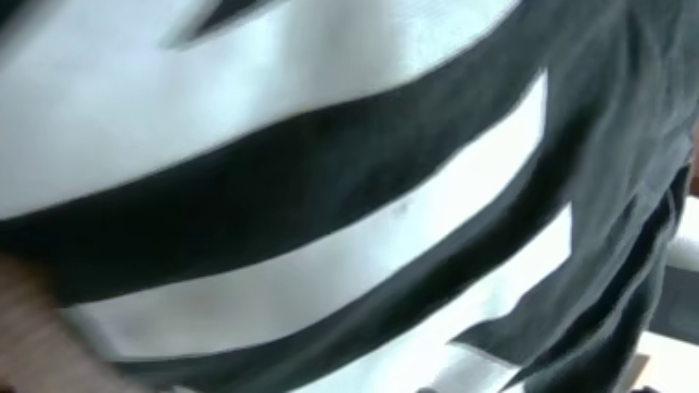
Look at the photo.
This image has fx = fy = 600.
Camera-to-pixel 87,375 range?
(A) 3 centimeters
(B) 6 centimeters
(C) 10 centimeters
(D) 18 centimeters
(C) 10 centimeters
Checking: how far is pixel 28,231 from my camera right now?
(A) 7 centimeters
(B) 4 centimeters
(A) 7 centimeters
Depth of pixel 356,100 from the viewer?
(A) 3 centimeters
(B) 7 centimeters
(C) 5 centimeters
(D) 2 centimeters
(B) 7 centimeters
Can you tell how far pixel 207,235 is from the camera?
(A) 10 centimeters
(B) 15 centimeters
(C) 7 centimeters
(D) 5 centimeters
(C) 7 centimeters
